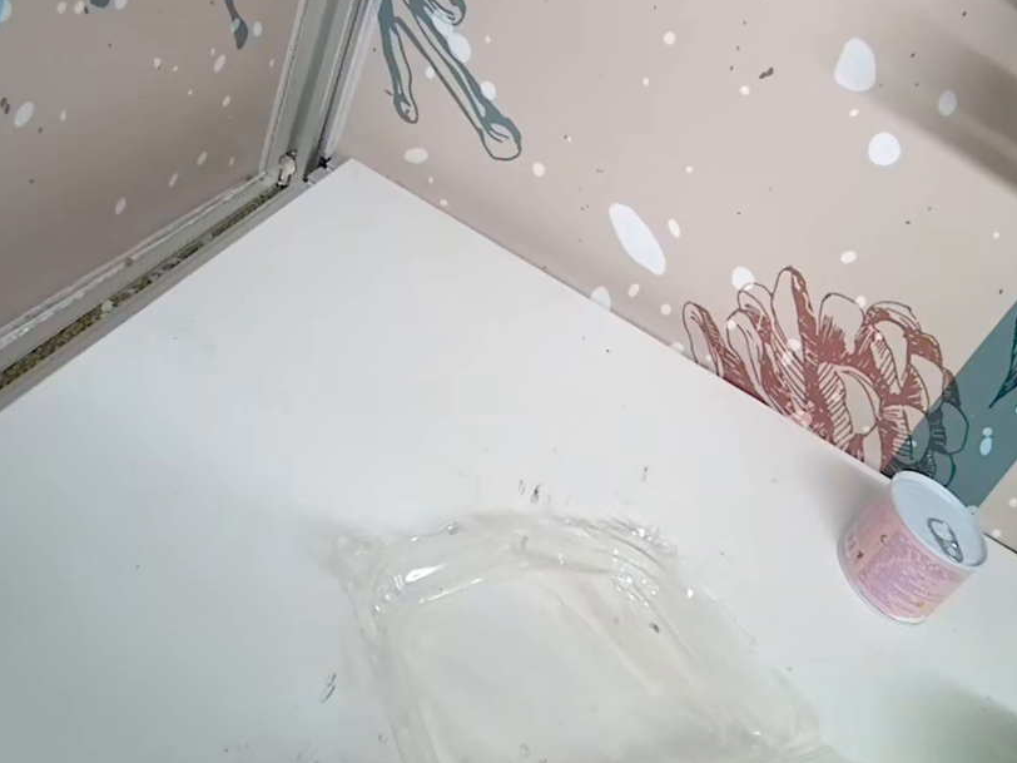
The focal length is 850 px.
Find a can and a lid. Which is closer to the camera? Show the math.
Can: at (914, 544), depth ≈ 54.0 cm
Lid: at (573, 680), depth ≈ 41.7 cm
Comparison: 41.7 < 54.0
Closer: lid
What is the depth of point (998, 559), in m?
0.68
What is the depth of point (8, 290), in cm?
45.3
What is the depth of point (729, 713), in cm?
44.7
